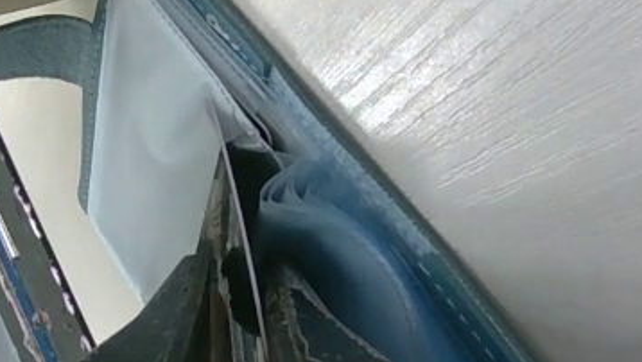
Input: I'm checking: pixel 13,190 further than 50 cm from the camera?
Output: No.
